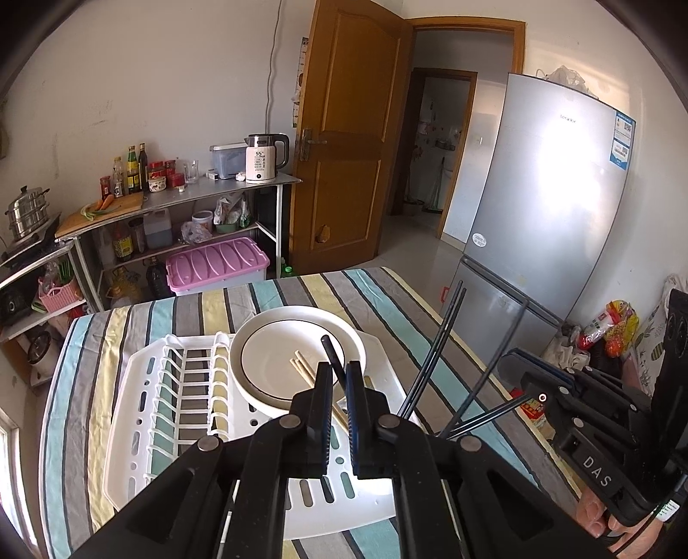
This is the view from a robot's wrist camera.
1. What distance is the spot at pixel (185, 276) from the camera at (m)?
1.149m
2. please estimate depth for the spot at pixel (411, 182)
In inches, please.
126.8in
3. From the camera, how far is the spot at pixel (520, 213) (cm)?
70.9cm
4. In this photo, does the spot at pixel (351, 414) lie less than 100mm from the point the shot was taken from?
Yep
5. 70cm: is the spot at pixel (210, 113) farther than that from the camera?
Yep
